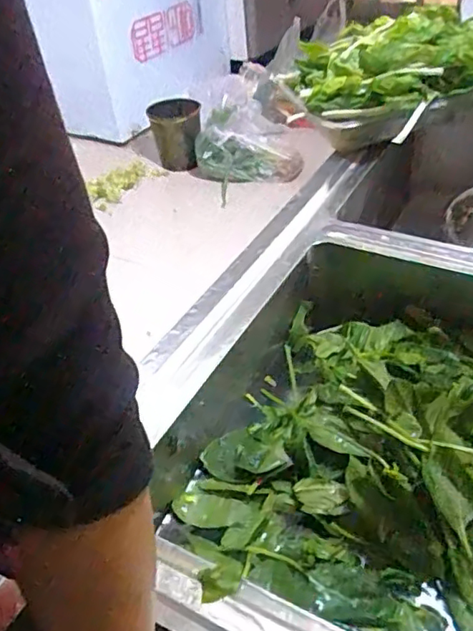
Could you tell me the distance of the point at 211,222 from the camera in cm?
231.1

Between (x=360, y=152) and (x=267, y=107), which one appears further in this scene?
(x=267, y=107)

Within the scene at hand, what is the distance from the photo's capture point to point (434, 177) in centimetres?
93.7

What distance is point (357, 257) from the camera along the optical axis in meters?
0.672

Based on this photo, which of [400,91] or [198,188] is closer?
[400,91]

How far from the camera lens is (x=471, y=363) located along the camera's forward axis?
611mm

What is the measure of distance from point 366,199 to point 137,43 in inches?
71.70

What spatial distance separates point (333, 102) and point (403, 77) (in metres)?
0.098

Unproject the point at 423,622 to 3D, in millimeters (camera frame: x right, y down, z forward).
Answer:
(146, 238, 436)

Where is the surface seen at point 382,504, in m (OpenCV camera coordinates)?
(0.126, 0.163, 0.486)

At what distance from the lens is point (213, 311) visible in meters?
0.588

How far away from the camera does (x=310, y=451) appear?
0.539 metres

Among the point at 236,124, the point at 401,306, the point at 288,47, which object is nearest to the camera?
the point at 401,306

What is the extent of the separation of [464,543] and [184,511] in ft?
0.803

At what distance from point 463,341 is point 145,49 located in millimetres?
2245

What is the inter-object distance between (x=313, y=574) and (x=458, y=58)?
686 millimetres

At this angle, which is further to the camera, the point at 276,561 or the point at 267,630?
the point at 276,561

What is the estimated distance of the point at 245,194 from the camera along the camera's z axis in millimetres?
2266

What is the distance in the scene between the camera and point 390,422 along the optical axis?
0.514 metres

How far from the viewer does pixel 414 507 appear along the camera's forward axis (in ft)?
1.556

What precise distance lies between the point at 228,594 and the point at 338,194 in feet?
1.769

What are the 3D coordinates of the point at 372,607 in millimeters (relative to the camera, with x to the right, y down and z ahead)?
(109, 233, 450)

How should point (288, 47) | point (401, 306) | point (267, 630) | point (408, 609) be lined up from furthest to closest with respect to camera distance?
point (288, 47), point (401, 306), point (408, 609), point (267, 630)
